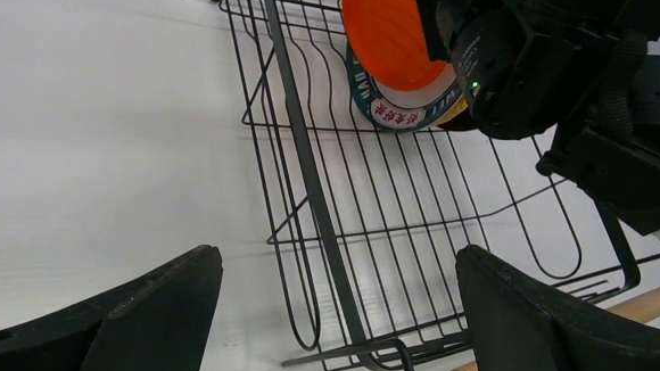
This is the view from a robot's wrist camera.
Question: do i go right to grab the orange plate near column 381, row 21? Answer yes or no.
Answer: Yes

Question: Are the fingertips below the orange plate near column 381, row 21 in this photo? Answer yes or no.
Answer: Yes

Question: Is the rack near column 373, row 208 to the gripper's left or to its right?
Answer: right

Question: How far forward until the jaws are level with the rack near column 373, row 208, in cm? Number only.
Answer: 21

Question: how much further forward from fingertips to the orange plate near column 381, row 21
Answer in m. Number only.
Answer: 0.34

